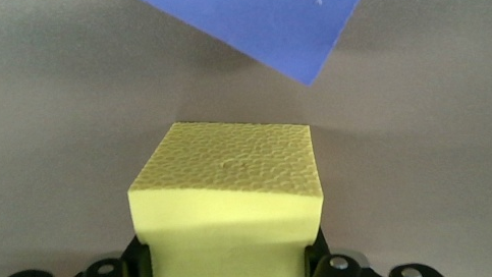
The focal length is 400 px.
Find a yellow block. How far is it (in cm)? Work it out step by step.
Position in the image: (225, 199)
Opposite edges: (133, 225), (318, 225)
Size in the image = 318 - 133 = 185 px
Actual size ≈ 5.6 cm
Depth = focal length · actual size / size in the image = 400 · 5.6 / 185 = 12.1 cm
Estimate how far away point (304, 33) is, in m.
0.103
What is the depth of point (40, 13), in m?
0.166
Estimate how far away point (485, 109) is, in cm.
16.7
